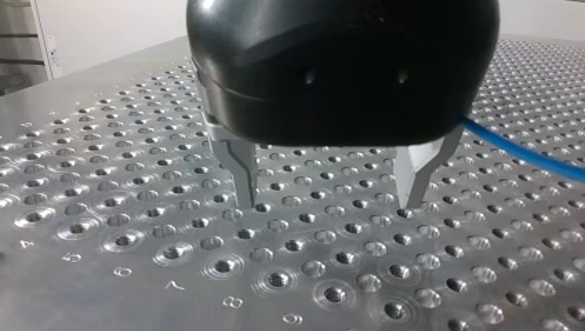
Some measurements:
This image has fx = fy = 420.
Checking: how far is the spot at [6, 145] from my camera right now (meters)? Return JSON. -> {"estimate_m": 0.216}
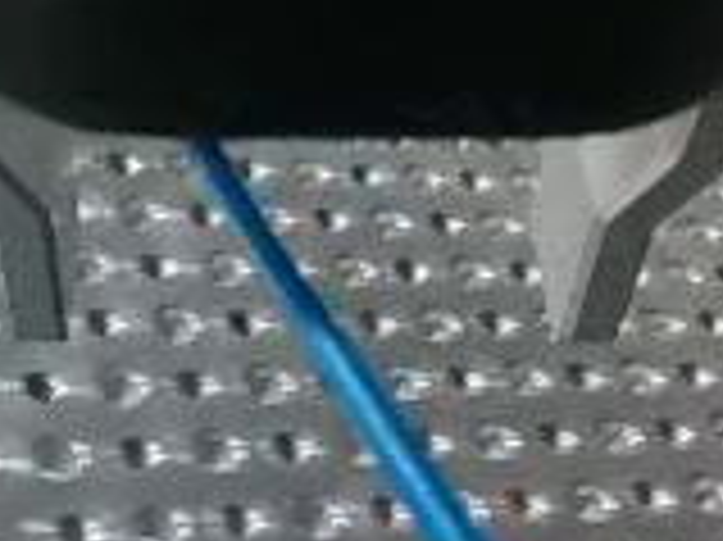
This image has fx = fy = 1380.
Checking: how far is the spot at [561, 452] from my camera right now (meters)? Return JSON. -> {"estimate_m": 0.274}
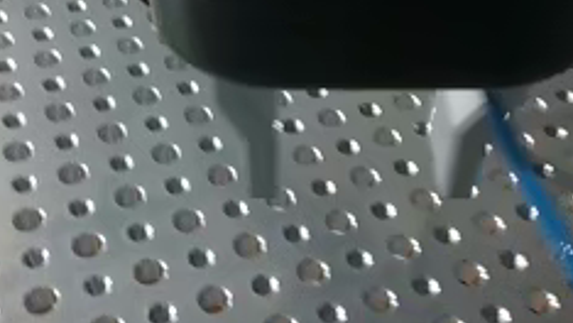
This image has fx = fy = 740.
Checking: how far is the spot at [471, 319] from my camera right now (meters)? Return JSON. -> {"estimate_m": 0.201}
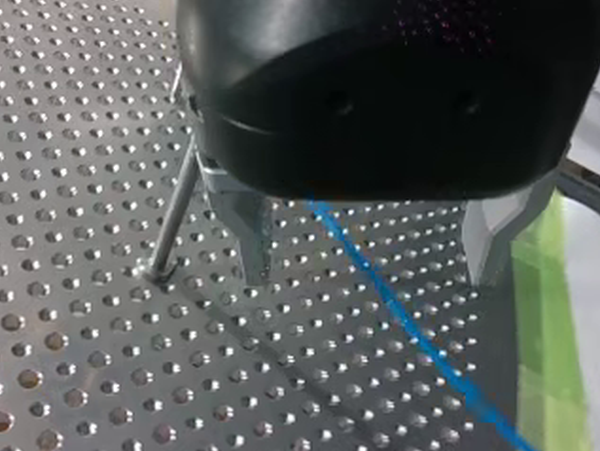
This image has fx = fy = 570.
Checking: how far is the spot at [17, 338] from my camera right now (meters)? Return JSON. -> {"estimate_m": 0.254}
